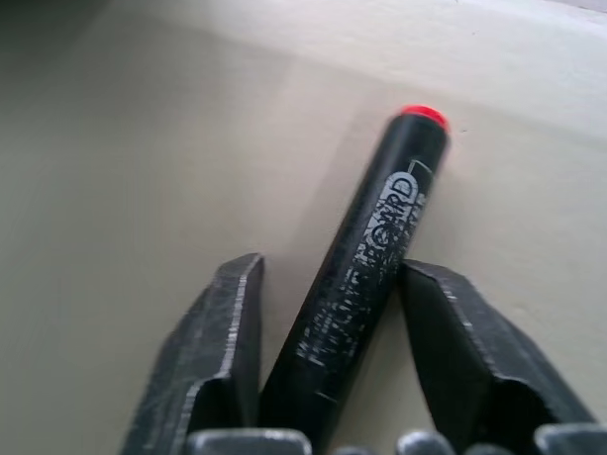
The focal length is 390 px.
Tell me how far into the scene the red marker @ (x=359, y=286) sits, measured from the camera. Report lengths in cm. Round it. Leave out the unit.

9

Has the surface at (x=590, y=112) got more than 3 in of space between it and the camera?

yes

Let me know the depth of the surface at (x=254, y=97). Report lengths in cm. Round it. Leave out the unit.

12

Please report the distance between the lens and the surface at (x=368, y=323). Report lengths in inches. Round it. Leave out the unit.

3

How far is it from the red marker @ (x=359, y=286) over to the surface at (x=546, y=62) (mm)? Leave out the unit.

108

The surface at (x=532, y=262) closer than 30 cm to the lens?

yes

